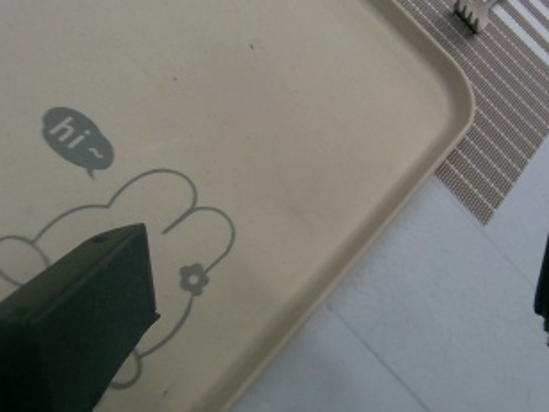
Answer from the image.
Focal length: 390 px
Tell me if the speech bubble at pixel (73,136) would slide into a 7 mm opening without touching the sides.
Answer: No.
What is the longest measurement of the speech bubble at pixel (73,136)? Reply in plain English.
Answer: 32 mm, roughly.
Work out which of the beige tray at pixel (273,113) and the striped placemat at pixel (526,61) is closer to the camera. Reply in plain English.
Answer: The beige tray is in front.
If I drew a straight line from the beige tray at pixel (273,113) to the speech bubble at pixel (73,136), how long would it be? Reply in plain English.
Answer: About 85 mm.
